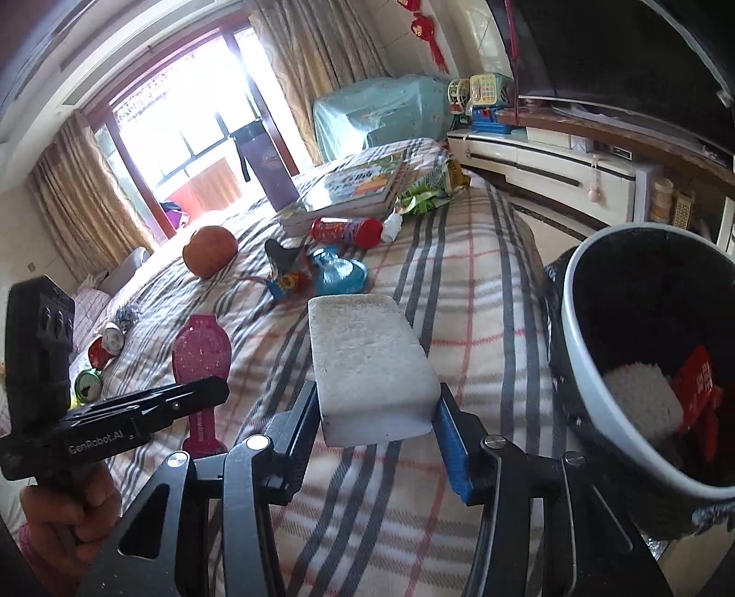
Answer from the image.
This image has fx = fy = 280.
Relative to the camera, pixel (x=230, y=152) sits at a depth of 2990 millimetres.
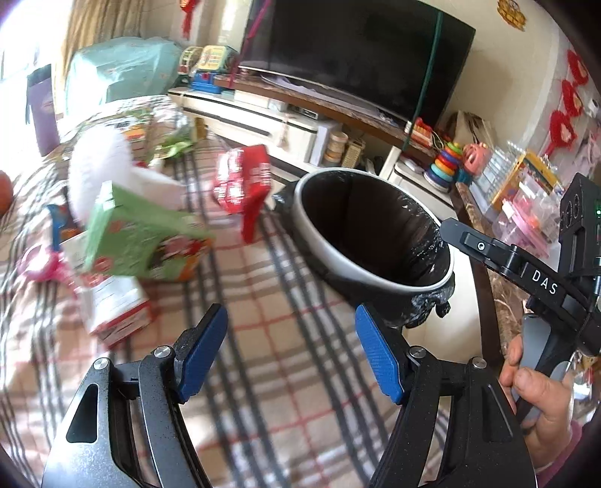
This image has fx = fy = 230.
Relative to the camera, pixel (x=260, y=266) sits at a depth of 194 millimetres.
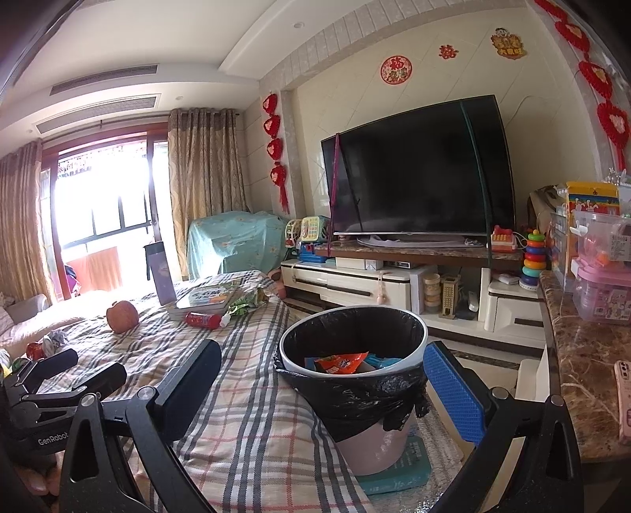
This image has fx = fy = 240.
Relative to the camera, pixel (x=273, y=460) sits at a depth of 159 millimetres.
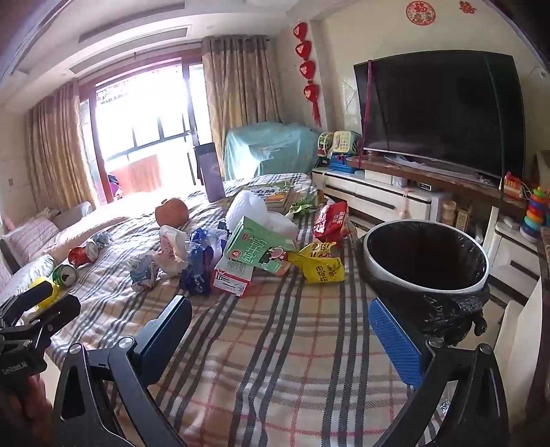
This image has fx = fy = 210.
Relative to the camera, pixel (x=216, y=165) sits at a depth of 640 millimetres.
